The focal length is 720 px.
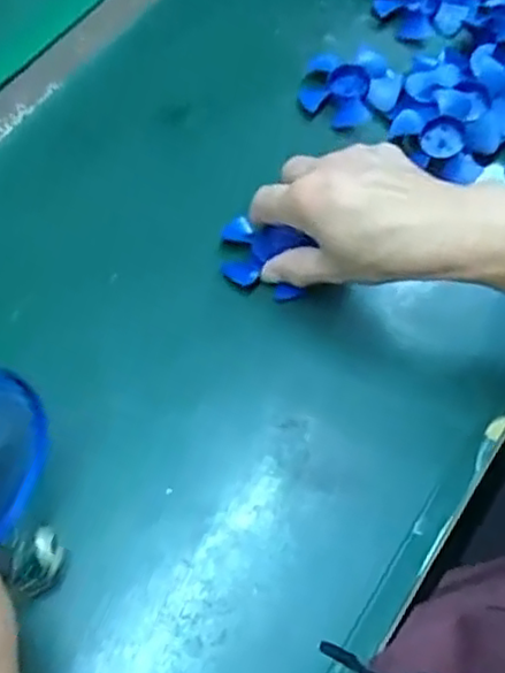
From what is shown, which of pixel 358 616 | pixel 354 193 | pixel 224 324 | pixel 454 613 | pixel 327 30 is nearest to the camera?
pixel 454 613

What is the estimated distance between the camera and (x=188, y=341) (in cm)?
45.7

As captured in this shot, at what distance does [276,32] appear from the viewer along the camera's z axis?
1.995ft

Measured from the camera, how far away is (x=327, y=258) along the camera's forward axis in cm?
42.2

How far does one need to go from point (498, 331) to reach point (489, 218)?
0.124 meters

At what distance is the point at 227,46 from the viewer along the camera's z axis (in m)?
0.588

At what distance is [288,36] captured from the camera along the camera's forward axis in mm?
607

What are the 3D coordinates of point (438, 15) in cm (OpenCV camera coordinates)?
(14.6, -25.2, 61.6)

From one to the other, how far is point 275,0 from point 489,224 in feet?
1.117

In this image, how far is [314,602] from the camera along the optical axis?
36.8cm

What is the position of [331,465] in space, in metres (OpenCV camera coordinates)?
(0.046, 0.075, 0.416)

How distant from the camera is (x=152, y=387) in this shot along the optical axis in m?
0.442

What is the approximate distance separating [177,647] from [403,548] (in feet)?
0.439

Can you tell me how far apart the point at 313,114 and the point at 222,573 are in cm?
34.9

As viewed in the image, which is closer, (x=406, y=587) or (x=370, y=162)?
(x=406, y=587)

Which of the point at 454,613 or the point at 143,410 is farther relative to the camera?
the point at 143,410

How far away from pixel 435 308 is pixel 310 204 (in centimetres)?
13.1

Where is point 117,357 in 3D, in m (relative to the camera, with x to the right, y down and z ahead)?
(-0.085, 0.013, 0.449)

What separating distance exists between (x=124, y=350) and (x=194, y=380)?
0.161ft

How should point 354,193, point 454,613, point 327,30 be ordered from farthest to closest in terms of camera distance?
point 327,30
point 354,193
point 454,613

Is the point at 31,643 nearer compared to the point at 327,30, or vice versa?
the point at 31,643

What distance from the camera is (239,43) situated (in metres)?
0.595

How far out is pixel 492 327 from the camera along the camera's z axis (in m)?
0.491
